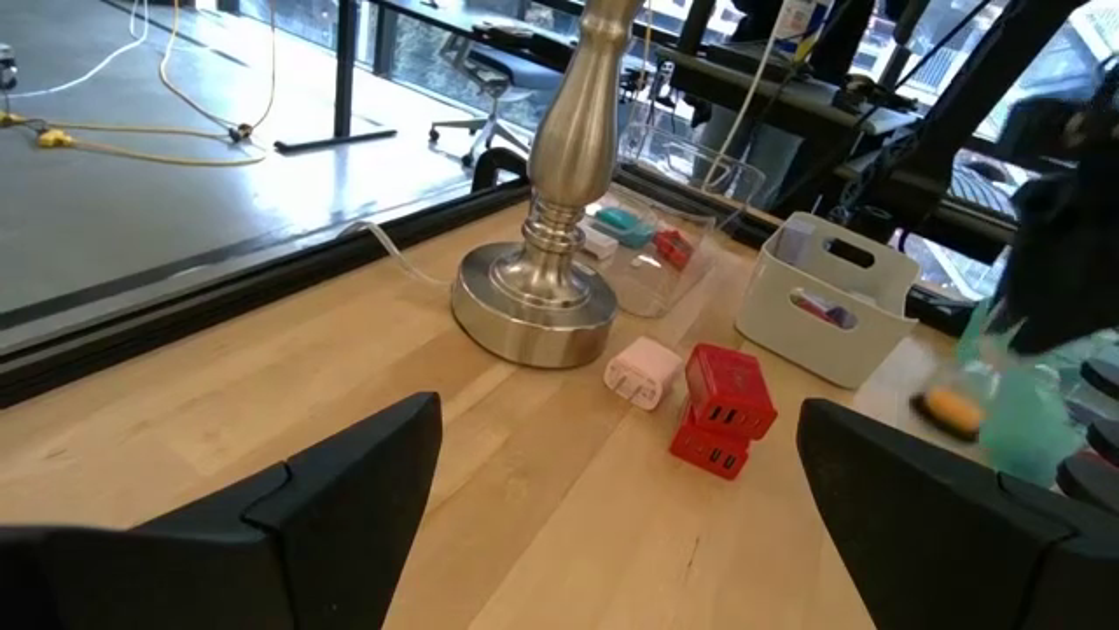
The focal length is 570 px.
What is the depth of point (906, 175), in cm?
61.7
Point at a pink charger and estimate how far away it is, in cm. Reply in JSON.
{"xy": [642, 370], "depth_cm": 39.5}
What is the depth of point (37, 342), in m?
0.293
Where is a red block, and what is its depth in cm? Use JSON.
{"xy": [728, 391], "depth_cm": 34.6}
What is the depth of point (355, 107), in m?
3.461
